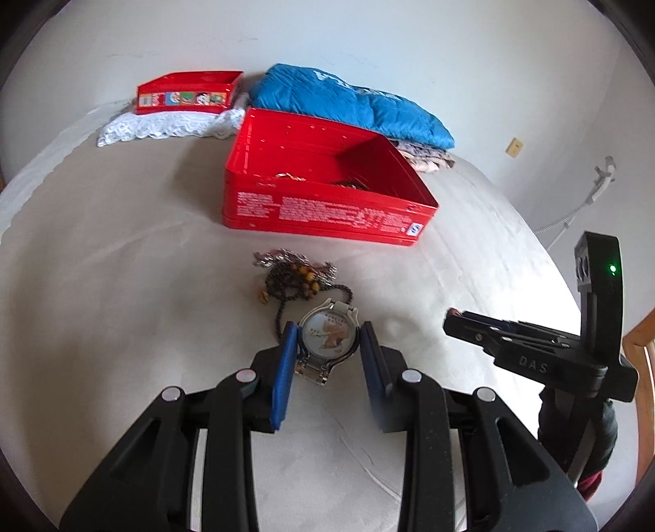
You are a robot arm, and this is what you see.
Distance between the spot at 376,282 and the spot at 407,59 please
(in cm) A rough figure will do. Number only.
75

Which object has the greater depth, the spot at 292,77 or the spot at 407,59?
spot at 407,59

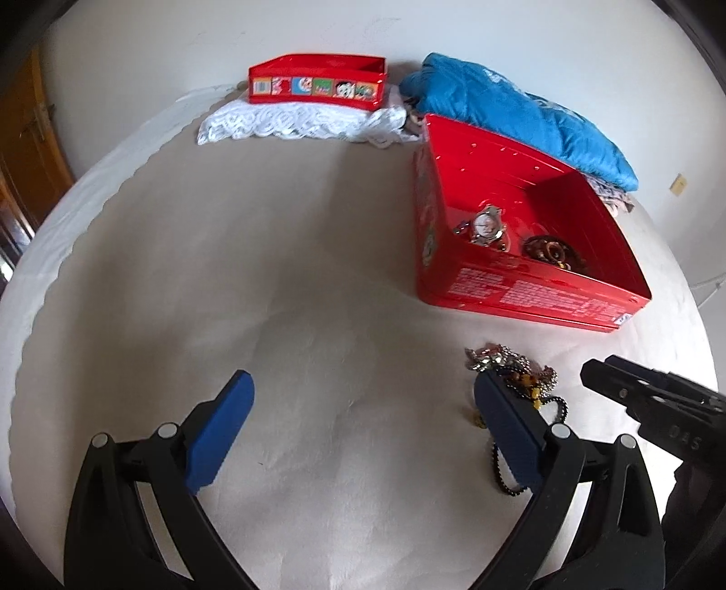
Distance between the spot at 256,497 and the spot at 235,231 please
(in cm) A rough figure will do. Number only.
21

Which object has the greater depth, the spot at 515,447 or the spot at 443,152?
spot at 443,152

